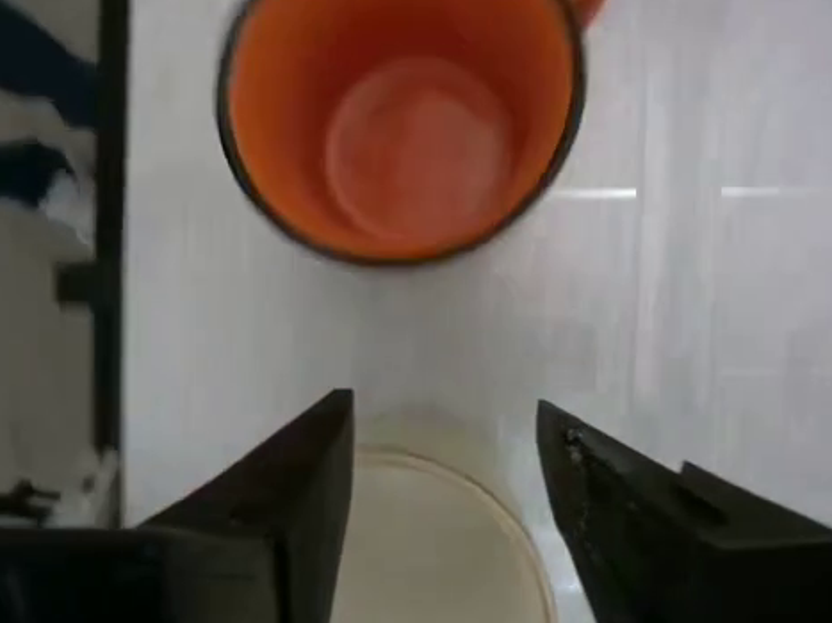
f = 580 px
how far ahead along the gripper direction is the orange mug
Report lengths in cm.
18
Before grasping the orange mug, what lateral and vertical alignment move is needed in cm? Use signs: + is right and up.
[+0, +6]
